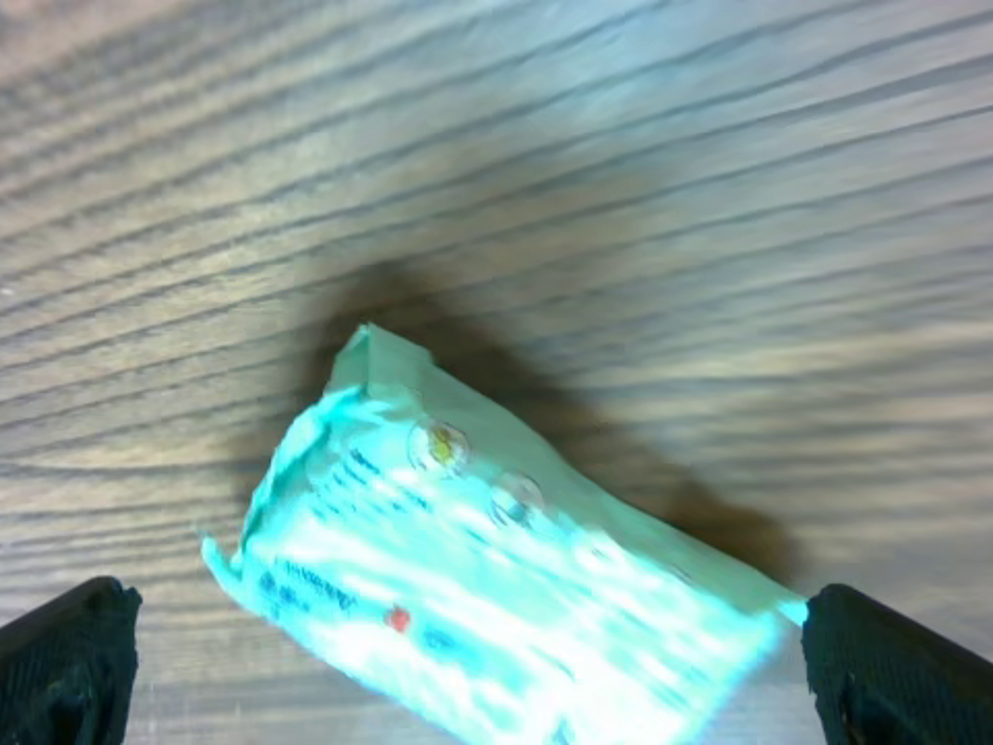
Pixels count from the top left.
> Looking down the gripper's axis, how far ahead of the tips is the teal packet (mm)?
About 38 mm.
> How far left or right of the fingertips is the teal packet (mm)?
2 mm left, more or less.
